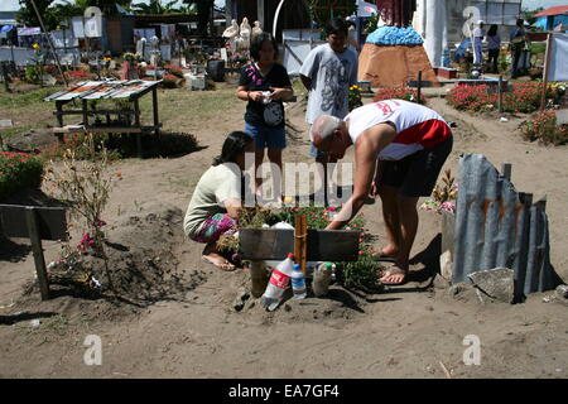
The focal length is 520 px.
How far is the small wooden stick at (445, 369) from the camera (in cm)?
282.7
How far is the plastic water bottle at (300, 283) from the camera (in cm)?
346.3
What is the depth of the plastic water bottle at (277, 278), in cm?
345.1
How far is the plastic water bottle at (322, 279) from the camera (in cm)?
349.4
